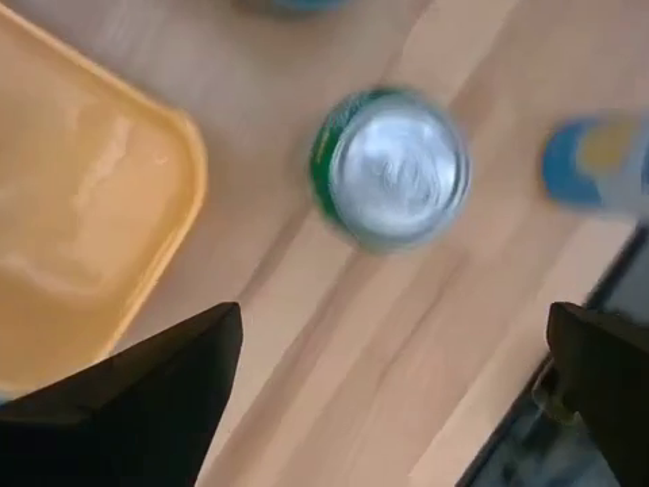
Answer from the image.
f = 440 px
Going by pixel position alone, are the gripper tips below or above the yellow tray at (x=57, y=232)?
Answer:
Below
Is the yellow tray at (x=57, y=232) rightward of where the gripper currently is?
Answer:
No
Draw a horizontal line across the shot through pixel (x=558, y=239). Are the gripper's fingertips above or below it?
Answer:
Below
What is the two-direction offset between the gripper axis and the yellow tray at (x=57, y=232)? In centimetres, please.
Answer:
18.4 centimeters to the left, 2.0 centimeters down
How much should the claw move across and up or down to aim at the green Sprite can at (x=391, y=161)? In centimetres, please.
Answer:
0.0 centimeters to the left, 3.0 centimeters up
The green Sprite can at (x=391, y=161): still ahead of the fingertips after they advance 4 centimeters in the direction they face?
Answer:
Yes
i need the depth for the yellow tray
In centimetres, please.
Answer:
24.6 centimeters
